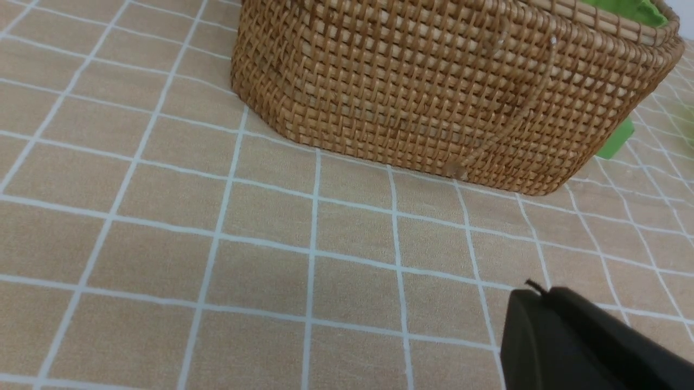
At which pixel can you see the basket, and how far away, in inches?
(434, 92), 10.6 inches
